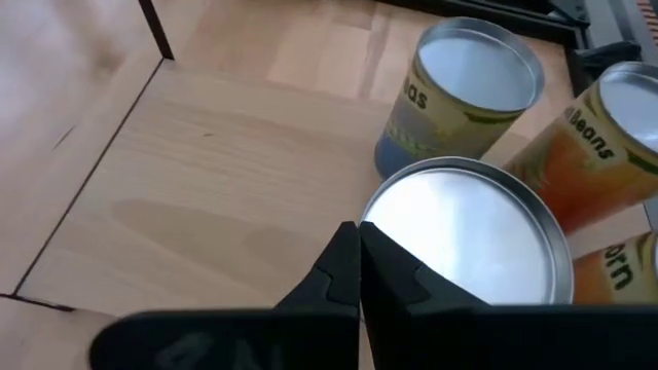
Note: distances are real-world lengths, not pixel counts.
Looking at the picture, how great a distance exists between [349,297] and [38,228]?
28.7 cm

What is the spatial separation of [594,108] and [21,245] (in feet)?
1.23

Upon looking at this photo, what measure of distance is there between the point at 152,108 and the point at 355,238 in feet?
0.75

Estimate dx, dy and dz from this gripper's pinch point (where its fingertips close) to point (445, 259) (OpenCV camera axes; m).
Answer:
(0.030, 0.007, 0.007)

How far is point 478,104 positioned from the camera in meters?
0.16

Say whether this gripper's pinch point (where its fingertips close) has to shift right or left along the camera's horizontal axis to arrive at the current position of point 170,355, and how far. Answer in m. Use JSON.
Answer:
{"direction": "left", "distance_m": 0.027}

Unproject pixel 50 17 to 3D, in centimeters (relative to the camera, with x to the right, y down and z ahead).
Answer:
(-29.2, -17.6, 34.8)

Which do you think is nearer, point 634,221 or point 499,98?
point 499,98

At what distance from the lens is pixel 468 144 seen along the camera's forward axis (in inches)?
7.07

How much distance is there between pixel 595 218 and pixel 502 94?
10.8 cm

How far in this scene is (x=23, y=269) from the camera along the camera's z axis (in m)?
0.23

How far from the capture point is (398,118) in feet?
0.67

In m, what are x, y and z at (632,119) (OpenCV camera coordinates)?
(0.148, -0.032, 0.161)

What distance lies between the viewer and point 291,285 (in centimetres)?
20.3

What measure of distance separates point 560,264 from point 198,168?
21.3cm

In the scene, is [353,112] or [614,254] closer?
[614,254]

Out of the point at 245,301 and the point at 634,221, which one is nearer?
the point at 245,301

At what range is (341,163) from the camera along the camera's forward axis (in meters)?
0.25

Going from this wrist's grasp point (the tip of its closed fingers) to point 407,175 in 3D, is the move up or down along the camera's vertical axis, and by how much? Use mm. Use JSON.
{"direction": "up", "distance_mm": 22}

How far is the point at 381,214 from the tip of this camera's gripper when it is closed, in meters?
0.01

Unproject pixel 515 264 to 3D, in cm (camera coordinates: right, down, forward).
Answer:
(6.6, 2.8, 11.6)

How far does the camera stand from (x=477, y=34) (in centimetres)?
18.8

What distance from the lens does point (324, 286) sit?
0.211 ft

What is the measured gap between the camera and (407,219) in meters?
0.12

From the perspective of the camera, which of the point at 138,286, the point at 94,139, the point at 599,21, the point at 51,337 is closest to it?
the point at 138,286

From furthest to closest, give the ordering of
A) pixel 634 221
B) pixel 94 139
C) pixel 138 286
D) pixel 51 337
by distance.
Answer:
1. pixel 94 139
2. pixel 634 221
3. pixel 51 337
4. pixel 138 286

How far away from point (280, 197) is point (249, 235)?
3.3 cm
